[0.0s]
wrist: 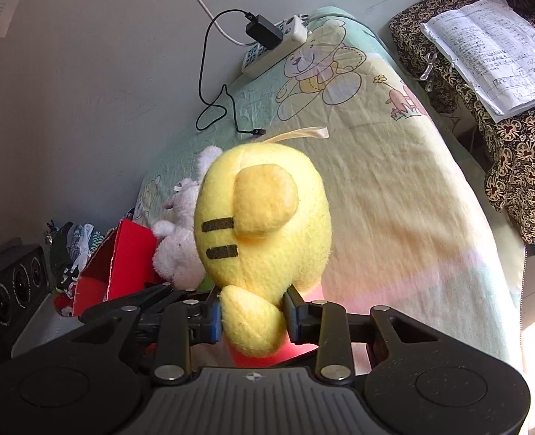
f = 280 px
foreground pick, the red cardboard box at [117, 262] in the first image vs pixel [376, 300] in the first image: pixel [376, 300] in the first image
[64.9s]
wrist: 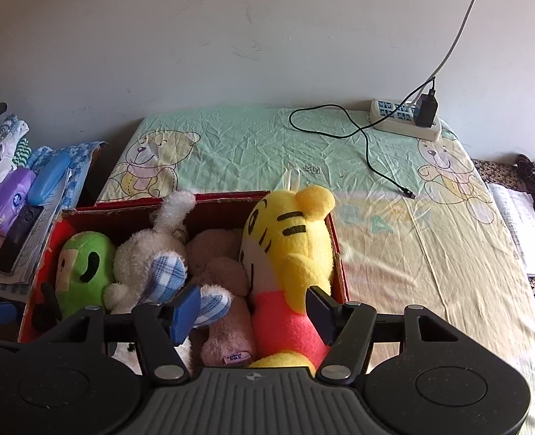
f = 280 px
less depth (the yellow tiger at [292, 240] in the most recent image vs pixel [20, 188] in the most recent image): the yellow tiger at [292, 240] in the most recent image
